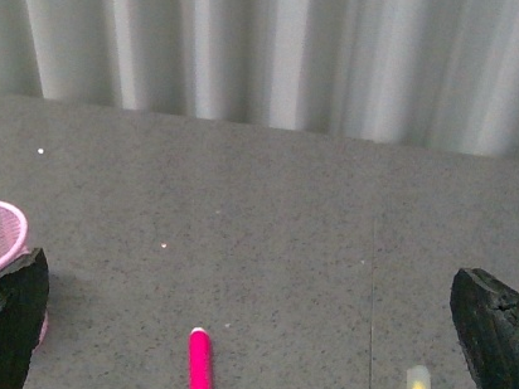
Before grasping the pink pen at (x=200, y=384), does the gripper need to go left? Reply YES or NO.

YES

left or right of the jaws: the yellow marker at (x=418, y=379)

right

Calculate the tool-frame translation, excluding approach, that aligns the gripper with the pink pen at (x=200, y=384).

left: 1.5 centimeters / down: 23.5 centimeters

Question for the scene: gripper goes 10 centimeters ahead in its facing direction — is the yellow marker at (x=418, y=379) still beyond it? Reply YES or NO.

YES

